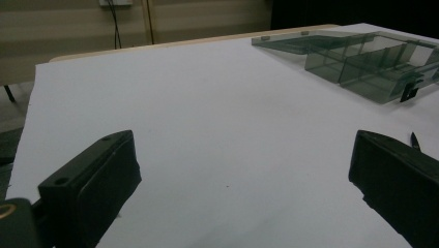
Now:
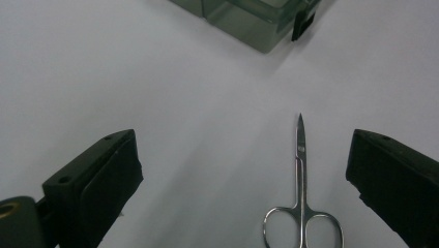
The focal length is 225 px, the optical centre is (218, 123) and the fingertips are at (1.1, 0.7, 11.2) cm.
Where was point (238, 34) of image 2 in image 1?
[363, 93]
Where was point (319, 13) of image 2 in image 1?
[422, 94]
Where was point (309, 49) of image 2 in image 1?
[414, 108]
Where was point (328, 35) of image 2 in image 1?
[429, 105]
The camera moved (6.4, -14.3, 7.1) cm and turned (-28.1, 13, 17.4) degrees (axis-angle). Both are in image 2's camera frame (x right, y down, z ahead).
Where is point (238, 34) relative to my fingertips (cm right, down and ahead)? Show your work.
Same point in image 1: (363, 93)
Lens distortion: small
With the camera's turn undone = (363, 93) rotated by (28.1, -13, -17.4) degrees = (290, -70)
Shift in y = -70 - 34 = -104 px
Pixels from centre = -70 - 123 = -193 px
Depth = (focal length * move down - pixels from centre * move ahead) / shift = (225 * (-14.3) - (-193) * 7.1) / (-104) = (-3217.5 - (-1370.3)) / (-104) = -1847.2 / (-104) = 17.8 cm
Right of the camera = (x - centre x) * depth / focal length = (238 - 218) * 17.8 / 225 = 1.6 cm
Down from the camera = (y - centre y) * depth / focal length = (34 - 123) * 17.8 / 225 = -7.0 cm
Offset = (right, down, depth) - fingertips = (1.6, -7.0, 17.8) - (1.1, 0.7, 11.2) = (0.5, -7.7, 6.6) cm
Between the fingers? no
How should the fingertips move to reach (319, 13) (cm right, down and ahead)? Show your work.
Same point in image 1: (422, 94)
Lens distortion: small
With the camera's turn undone = (422, 94) rotated by (28.1, -13, -17.4) degrees = (347, -82)
Shift in y = -82 - 13 = -95 px
Pixels from centre = -82 - 123 = -205 px
Depth = (focal length * move down - pixels from centre * move ahead) / shift = (225 * (-14.3) - (-205) * 7.1) / (-95) = (-3217.5 - (-1455.5)) / (-95) = -1762 / (-95) = 18.5 cm
Right of the camera = (x - centre x) * depth / focal length = (319 - 218) * 18.5 / 225 = 8.3 cm
Down from the camera = (y - centre y) * depth / focal length = (13 - 123) * 18.5 / 225 = -9.0 cm
Offset = (right, down, depth) - fingertips = (8.3, -9.0, 18.5) - (1.1, 0.7, 11.2) = (7.2, -9.7, 7.3) cm
Between the fingers? no
